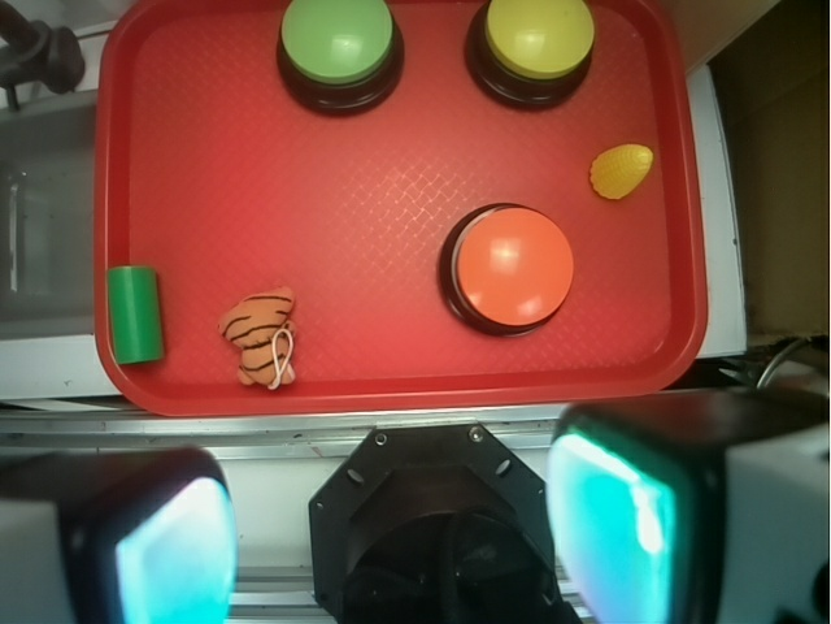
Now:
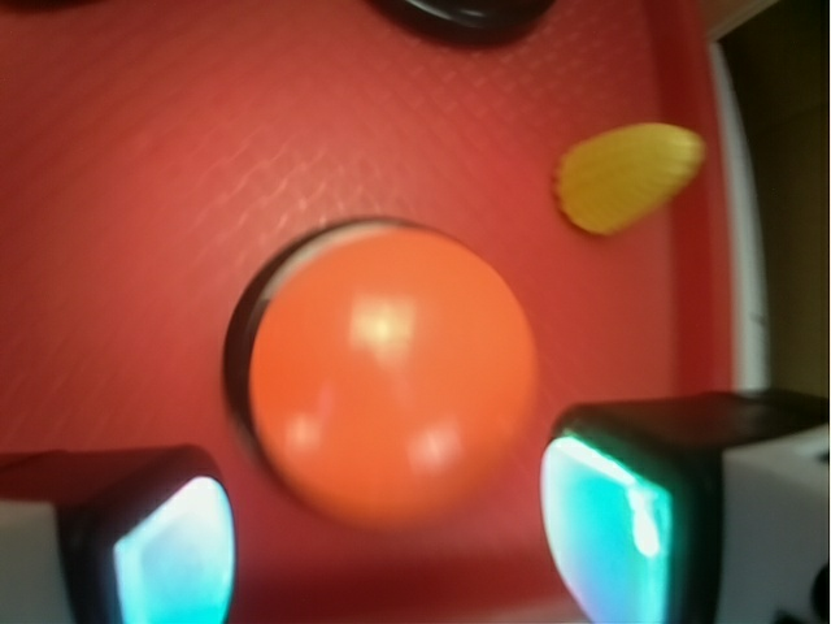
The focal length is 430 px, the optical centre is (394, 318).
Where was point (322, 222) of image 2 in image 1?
[474, 208]
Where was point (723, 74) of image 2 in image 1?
[709, 87]
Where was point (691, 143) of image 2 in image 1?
[647, 154]
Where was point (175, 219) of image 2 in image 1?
[412, 211]
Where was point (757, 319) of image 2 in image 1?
[732, 240]
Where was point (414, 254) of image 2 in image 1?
[518, 218]
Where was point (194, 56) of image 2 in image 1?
[411, 137]
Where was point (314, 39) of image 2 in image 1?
[463, 120]
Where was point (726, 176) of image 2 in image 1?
[693, 159]
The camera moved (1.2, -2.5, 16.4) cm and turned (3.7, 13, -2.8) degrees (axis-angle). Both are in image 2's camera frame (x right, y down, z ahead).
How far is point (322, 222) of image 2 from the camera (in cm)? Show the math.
Match in image 1: (474, 208)
Lens distortion: small
Without the rotation = (474, 208) rotated by (-3.7, -13, 2.8) degrees = (380, 240)
Disparity in x = 380 - 322 = 58 px
Pixels from centre = 380 - 394 = -14 px
Depth = (focal length * move right - pixels from centre * move ahead) / disparity = (430 * 1.2 - (-14) * 16.4) / 58 = (516 - (-229.6)) / 58 = 745.6 / 58 = 12.9 cm
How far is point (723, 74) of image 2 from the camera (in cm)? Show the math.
Match in image 1: (709, 87)
Lens distortion: too large to triangulate
Depth ~ 18.7 cm
